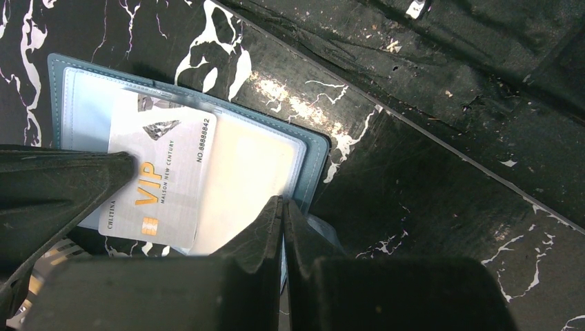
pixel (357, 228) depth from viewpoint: 148 millimetres.
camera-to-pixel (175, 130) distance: 157 millimetres.
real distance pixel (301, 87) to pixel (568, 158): 118 millimetres.
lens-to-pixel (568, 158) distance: 124 millimetres.
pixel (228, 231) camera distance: 169 millimetres.
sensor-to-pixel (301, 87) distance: 141 millimetres.
